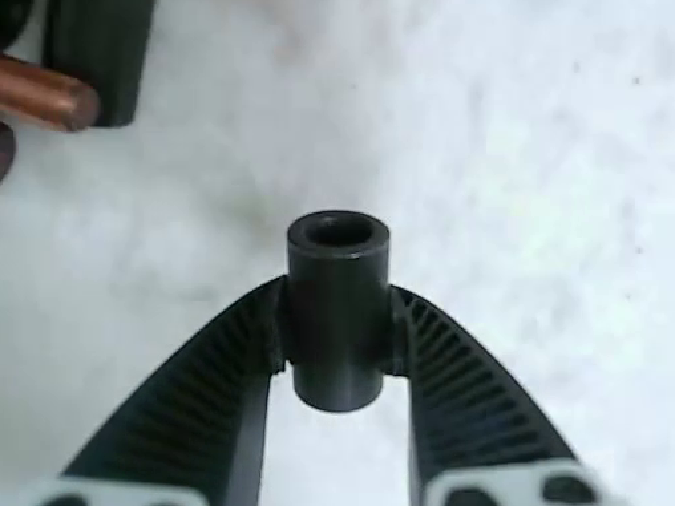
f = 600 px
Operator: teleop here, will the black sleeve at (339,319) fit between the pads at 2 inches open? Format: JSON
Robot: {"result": true}
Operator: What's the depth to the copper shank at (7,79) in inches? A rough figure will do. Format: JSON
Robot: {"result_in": 4}
